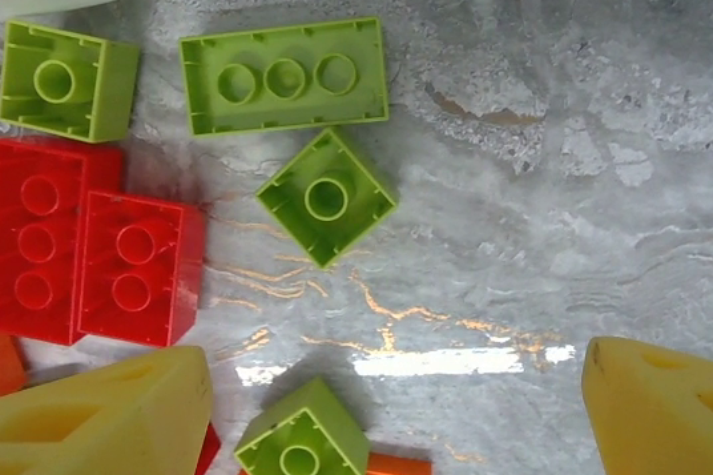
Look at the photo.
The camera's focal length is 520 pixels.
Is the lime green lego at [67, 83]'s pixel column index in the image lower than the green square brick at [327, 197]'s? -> Yes.
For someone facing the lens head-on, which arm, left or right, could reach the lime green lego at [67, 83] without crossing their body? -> Right.
